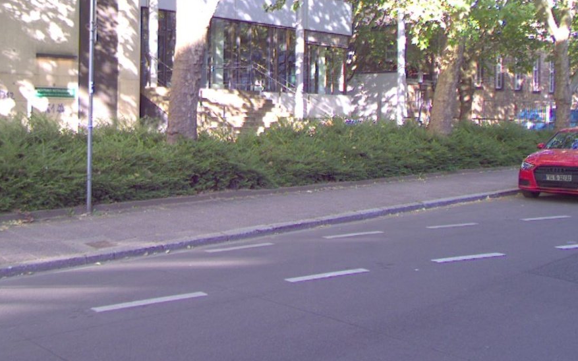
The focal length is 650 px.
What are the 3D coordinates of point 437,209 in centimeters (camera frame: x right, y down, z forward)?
(245, 44, 1175)

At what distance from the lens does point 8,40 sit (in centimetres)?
1592

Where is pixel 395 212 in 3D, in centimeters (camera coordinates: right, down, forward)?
(171, 49, 1138)

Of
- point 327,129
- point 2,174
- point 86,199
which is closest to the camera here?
point 2,174

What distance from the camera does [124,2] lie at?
18.6 metres

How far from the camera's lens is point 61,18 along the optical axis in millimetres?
16996

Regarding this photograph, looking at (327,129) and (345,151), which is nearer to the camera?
(345,151)

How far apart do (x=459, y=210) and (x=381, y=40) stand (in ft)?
107

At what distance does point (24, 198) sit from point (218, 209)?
9.40 ft

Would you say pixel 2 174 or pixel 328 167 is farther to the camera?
pixel 328 167

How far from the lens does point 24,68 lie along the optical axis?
1635 cm

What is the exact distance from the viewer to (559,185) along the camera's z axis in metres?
13.4

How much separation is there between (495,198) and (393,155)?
2841 mm

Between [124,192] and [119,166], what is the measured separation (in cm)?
49

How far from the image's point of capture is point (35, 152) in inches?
374

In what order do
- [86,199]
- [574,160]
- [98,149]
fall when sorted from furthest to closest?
[574,160] → [98,149] → [86,199]

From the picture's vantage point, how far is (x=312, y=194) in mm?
12085

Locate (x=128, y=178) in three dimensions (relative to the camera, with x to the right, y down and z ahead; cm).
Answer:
(-245, -2, 981)

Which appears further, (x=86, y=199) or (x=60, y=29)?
(x=60, y=29)

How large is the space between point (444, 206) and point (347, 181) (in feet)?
7.37

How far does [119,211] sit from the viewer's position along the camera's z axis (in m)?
9.21

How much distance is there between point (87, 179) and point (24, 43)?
8.87 m

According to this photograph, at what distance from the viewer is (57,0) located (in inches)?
666
